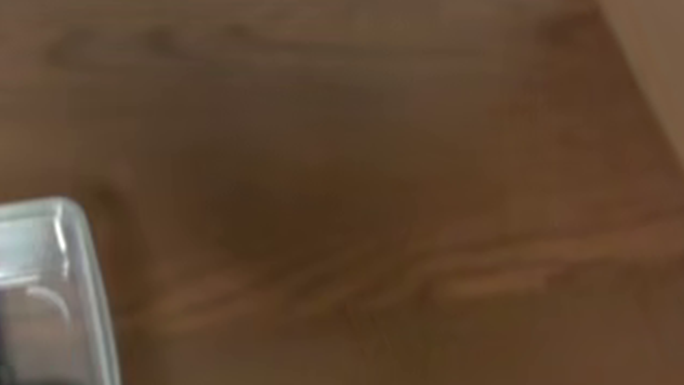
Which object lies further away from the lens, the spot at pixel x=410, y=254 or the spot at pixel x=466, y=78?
the spot at pixel x=466, y=78
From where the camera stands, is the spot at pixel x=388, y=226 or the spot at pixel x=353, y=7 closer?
the spot at pixel x=388, y=226
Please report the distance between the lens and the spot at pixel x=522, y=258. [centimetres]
61.1 centimetres
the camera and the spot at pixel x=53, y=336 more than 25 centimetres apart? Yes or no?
yes
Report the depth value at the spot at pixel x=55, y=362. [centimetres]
46.4 centimetres
